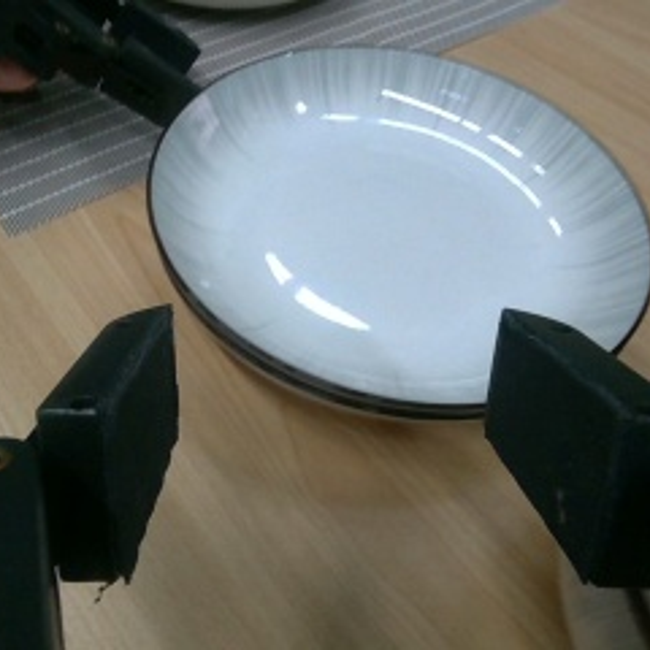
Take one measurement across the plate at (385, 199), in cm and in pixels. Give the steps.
Actual size ≈ 17.1 cm
Edges: (155, 232), (648, 232)
Size in the image = 648 - 155 = 493 px
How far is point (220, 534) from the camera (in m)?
0.176
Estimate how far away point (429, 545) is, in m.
0.177
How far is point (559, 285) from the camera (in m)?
0.218
